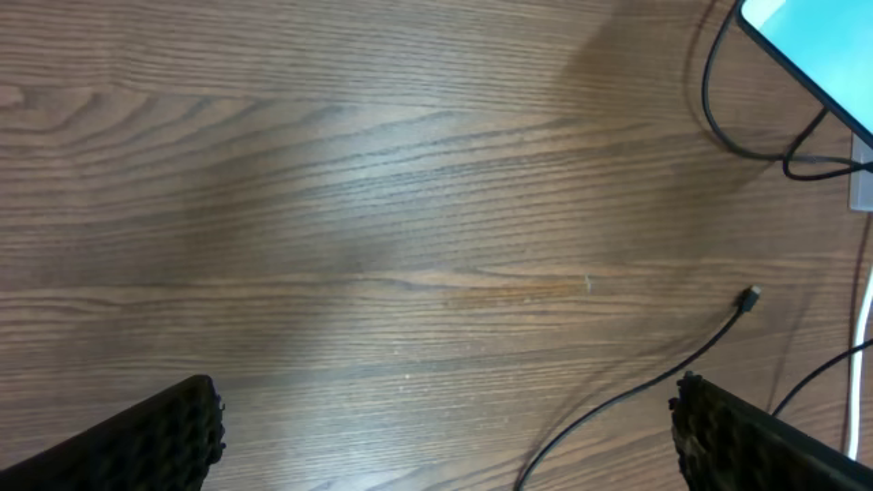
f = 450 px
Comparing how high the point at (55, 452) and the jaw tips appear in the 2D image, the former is lower.
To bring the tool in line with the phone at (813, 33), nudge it right.
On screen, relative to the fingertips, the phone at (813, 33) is higher.
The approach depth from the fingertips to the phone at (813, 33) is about 0.157 m.
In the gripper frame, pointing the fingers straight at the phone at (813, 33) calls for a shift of 0.176 m to the right and 0.071 m up.
